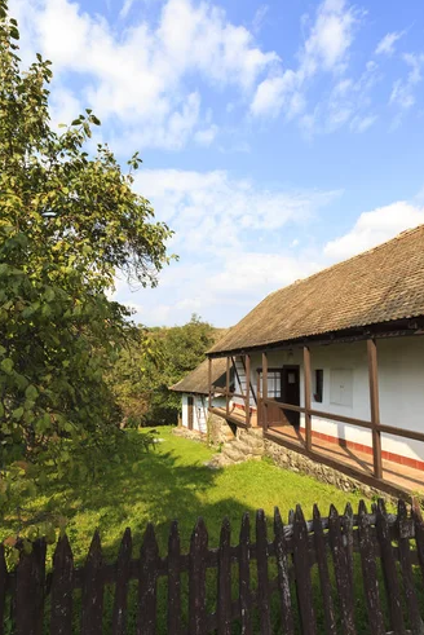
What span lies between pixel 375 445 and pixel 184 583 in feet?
14.6

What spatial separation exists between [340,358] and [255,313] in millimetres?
7966

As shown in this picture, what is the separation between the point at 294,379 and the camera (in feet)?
47.6

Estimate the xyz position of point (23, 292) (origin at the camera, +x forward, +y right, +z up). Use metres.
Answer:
(2.12, -1.09, 0.14)

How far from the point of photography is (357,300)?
8.73 m

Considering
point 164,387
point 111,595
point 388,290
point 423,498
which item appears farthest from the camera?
point 164,387

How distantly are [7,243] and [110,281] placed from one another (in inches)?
121

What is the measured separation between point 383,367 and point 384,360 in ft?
0.68

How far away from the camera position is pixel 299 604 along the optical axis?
266cm

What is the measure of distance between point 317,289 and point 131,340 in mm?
11362

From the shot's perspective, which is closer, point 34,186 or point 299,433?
point 34,186

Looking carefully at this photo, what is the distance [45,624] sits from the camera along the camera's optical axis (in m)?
3.52

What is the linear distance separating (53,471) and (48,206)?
155 inches

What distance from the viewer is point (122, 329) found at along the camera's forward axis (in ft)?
8.74

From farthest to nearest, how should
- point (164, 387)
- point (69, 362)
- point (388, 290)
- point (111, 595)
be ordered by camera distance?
1. point (164, 387)
2. point (388, 290)
3. point (111, 595)
4. point (69, 362)

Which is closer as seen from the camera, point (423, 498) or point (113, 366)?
point (113, 366)

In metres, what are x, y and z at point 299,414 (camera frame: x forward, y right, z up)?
(13.22, 3.31, -3.68)

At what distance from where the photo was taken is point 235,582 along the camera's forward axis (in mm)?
4255

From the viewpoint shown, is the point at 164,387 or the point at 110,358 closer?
the point at 110,358

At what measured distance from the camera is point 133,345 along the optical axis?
118 inches

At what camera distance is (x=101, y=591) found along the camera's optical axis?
2410 mm

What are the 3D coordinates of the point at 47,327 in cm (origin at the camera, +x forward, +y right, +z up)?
(210, -95, -6)

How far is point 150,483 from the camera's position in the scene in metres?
9.55
